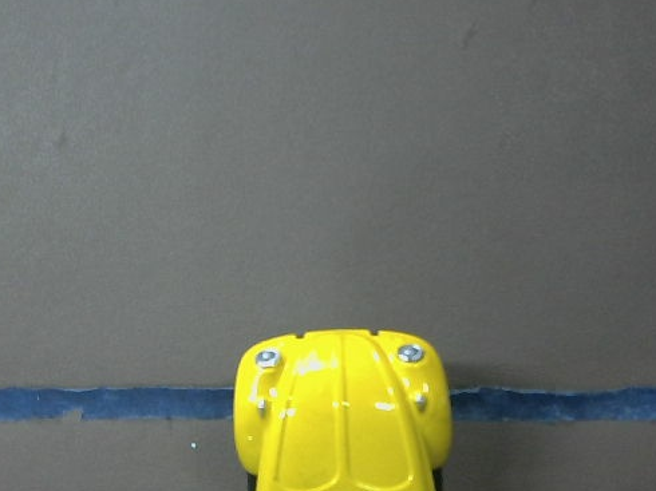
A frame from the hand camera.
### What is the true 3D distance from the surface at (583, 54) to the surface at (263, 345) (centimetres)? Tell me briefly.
The distance is about 12.4 centimetres.

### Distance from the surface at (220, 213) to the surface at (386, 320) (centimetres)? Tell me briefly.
5.8 centimetres

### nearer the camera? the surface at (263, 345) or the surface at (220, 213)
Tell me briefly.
The surface at (263, 345), I think.

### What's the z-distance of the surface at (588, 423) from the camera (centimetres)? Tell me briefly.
That's 17.6 centimetres.

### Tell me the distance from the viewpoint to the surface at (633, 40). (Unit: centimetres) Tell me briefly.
18.1 centimetres from the camera.

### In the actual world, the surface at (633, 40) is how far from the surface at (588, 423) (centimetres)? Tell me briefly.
10.9 centimetres

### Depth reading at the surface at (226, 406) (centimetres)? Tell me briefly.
Somewhere near 18.0 centimetres.

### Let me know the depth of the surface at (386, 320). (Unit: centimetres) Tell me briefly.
It's 17.9 centimetres away.

